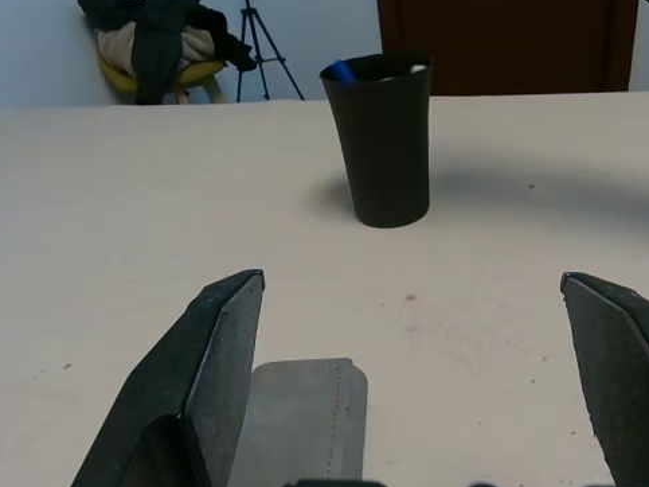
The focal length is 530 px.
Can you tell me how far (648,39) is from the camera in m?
1.606

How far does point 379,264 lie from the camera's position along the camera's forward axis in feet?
1.179

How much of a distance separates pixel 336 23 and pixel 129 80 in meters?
0.978

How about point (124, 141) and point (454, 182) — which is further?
point (124, 141)

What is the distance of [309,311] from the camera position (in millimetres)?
330

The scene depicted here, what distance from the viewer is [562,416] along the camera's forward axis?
0.228 meters

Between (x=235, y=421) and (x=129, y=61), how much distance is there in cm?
164.5

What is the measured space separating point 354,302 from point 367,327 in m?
0.027

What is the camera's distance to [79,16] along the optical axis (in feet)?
5.396

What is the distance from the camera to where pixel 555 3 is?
5.273ft

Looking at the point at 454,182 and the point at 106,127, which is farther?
the point at 106,127

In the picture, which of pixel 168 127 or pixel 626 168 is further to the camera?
pixel 168 127

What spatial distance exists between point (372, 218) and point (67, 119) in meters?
0.698

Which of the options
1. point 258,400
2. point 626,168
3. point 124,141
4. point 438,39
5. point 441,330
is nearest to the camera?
point 258,400

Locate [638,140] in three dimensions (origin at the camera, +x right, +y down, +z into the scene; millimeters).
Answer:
(282, -92, 450)

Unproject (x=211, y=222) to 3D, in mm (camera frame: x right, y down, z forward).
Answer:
(-96, -18, 460)

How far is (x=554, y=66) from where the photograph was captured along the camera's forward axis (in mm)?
1710

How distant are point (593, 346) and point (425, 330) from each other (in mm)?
199

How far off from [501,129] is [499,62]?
1419mm

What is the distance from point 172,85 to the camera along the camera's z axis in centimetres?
159.5

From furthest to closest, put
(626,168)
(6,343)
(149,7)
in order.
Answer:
(149,7)
(626,168)
(6,343)

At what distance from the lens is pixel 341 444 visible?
0.703ft

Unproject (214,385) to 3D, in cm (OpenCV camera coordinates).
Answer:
(-1.9, 2.4, 9.1)
